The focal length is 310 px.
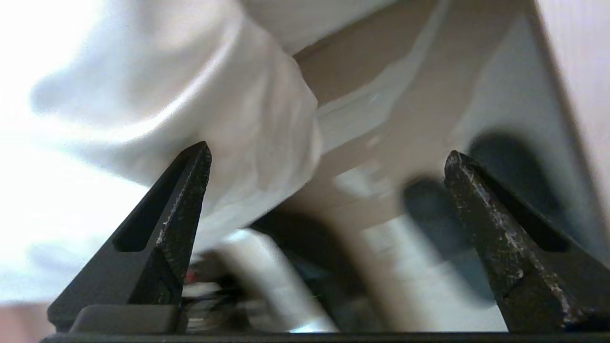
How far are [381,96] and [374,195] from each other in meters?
0.217

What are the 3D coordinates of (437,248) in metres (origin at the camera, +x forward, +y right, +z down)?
(0.662, 0.284, 0.163)

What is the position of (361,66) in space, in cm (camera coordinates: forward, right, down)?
(62.8, 11.3, -22.0)

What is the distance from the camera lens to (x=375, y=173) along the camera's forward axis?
67.9cm

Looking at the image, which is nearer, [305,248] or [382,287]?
[305,248]

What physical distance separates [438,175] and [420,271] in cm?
22.5

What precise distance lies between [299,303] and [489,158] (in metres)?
0.445

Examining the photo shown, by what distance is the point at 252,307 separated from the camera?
616 mm

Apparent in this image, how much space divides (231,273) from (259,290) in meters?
0.065

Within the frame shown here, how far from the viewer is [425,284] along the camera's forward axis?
69.3 centimetres

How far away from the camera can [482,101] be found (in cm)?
57.0

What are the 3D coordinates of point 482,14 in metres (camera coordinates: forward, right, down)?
(0.526, 0.305, -0.279)

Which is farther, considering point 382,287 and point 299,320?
point 382,287

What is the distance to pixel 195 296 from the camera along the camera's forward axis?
590 mm

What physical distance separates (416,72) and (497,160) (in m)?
0.224

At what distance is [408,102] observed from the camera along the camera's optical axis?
61.8 centimetres

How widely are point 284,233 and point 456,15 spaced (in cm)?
51.3

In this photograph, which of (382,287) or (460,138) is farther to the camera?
(382,287)

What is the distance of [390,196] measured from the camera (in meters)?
0.679

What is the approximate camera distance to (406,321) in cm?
74.4

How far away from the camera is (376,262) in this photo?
0.725m
